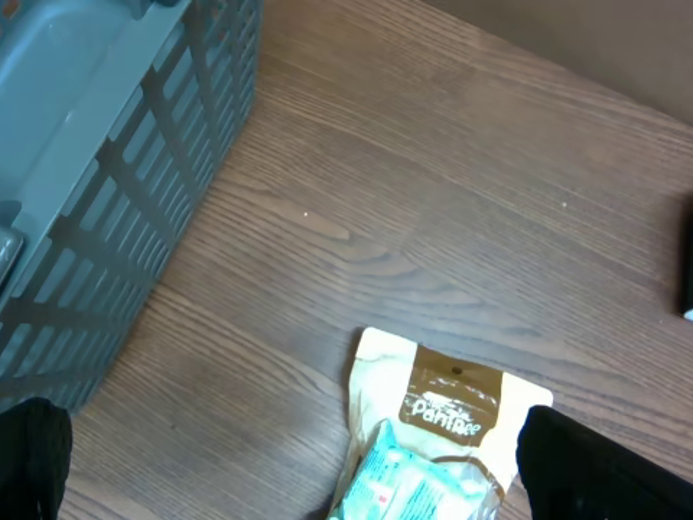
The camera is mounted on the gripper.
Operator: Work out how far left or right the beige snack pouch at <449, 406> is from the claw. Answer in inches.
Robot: 4.8 right
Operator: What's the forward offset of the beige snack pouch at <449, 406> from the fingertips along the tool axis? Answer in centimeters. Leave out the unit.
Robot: 19.9
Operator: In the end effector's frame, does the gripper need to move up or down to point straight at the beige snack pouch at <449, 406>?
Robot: down
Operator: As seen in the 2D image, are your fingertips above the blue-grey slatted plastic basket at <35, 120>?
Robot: no
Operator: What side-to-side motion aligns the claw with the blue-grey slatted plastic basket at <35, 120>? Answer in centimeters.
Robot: 23.3 left
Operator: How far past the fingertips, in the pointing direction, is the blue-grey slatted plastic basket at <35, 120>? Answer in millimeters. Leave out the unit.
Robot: 369
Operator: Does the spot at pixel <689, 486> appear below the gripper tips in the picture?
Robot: yes
